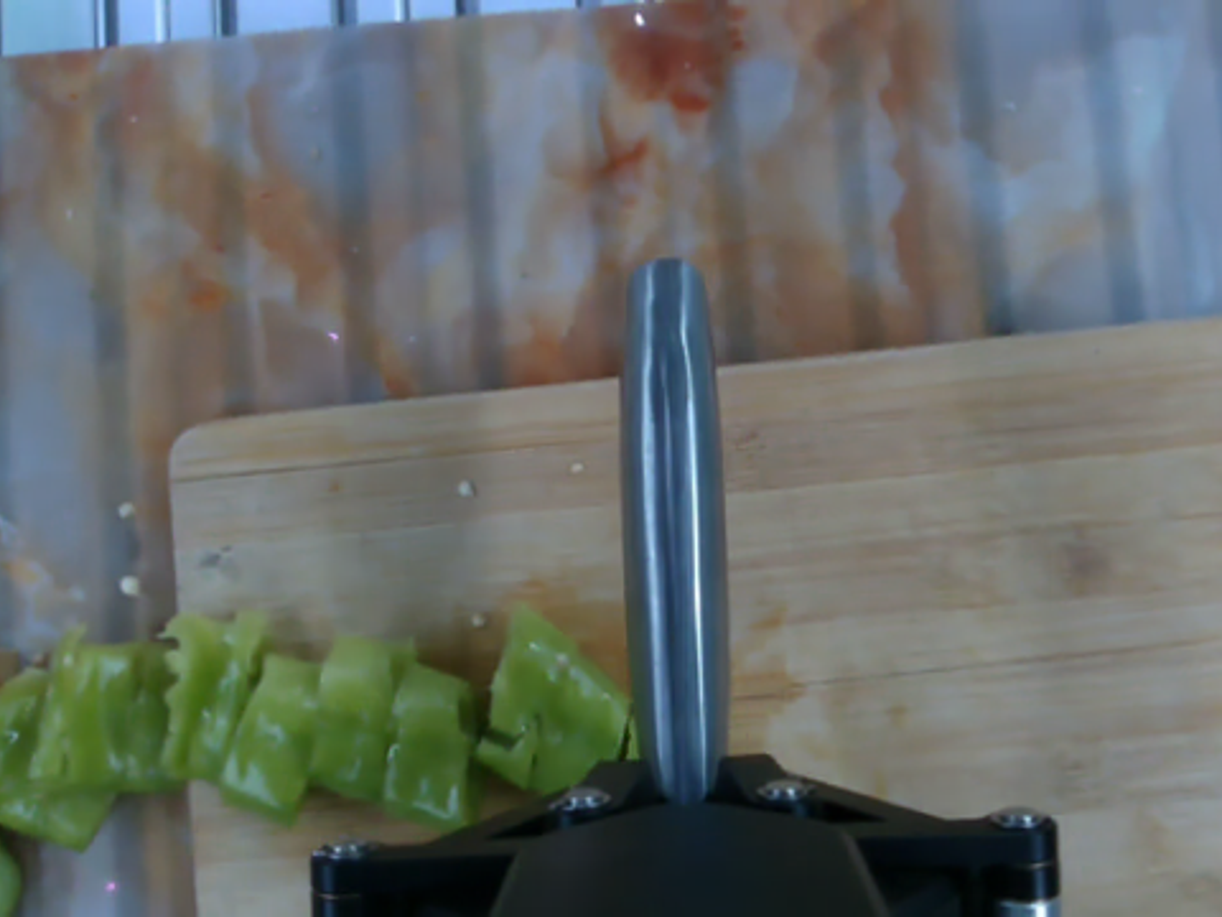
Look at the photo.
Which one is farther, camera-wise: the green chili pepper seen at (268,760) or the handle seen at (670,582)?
the green chili pepper
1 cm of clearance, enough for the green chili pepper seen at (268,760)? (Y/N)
N
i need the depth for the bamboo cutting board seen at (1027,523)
33.9 cm
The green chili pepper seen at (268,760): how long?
4.2 cm
